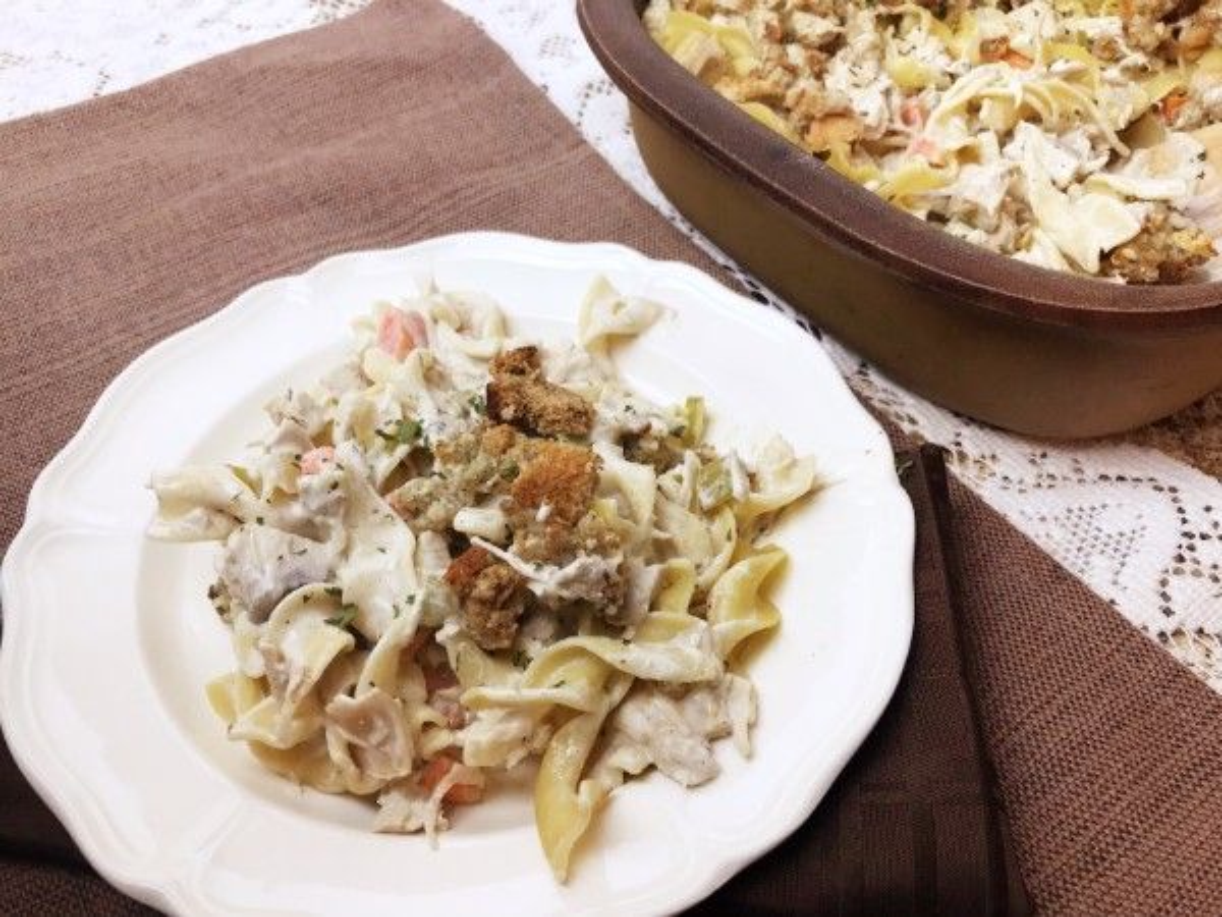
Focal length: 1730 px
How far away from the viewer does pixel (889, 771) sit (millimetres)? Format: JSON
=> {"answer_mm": 465}
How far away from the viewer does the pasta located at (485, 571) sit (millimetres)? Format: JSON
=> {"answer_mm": 471}
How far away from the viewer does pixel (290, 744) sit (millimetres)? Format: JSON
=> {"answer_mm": 463}
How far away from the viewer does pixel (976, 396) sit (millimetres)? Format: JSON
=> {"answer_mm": 571}
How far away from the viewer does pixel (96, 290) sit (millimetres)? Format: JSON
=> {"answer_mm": 636}
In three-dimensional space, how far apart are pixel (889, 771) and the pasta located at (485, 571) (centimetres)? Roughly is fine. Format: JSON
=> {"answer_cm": 12}
